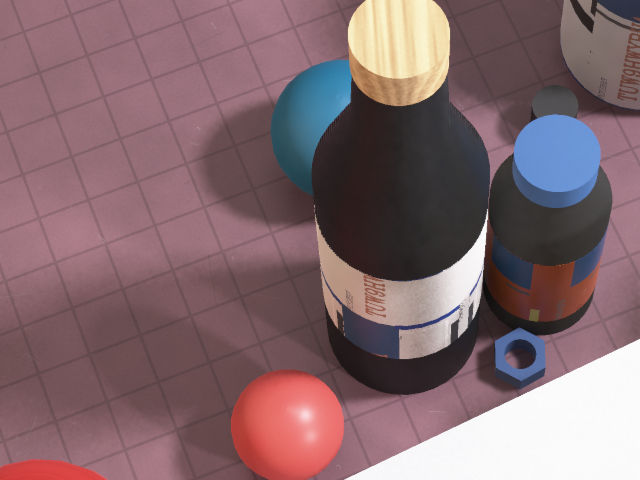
Where along the depth axis is the surface at (598, 171), counting from the camera?
[1] 383 mm
[2] 1381 mm
[3] 728 mm
[4] 2621 mm

[3] 728 mm

Where along the depth axis is the nut at (524, 343), counting from the camera?
[1] 798 mm
[2] 1451 mm
[3] 439 mm

[1] 798 mm

Where along the depth axis is the ball at (287, 425), counting from the camera?
[1] 2406 mm
[2] 1344 mm
[3] 751 mm

[3] 751 mm

Where along the depth axis is the bottle at (546, 227), counting from the camera?
[1] 723 mm
[2] 1547 mm

[1] 723 mm

Where along the depth axis is the surface at (491, 272), counting from the camera?
[1] 1201 mm
[2] 780 mm
[3] 1847 mm
[4] 507 mm

[2] 780 mm

Where along the depth axis is the surface at (305, 418), counting from the camera?
[1] 1355 mm
[2] 752 mm

[2] 752 mm

distance camera the surface at (390, 336)
[1] 2603 mm
[2] 741 mm
[3] 1389 mm
[4] 396 mm

[2] 741 mm

